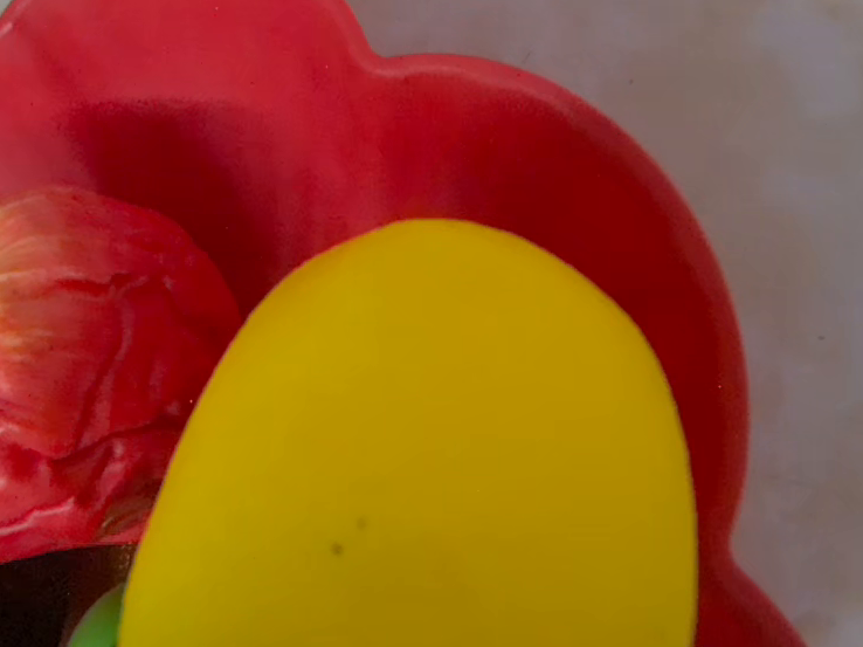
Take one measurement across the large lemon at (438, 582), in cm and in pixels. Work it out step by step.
Actual size ~ 5.4 cm
Opposite edges: (131, 582), (695, 582)
Apparent size = 695 - 131 = 564 px
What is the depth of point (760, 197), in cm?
15.9
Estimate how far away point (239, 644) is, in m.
0.069
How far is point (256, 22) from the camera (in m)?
0.152
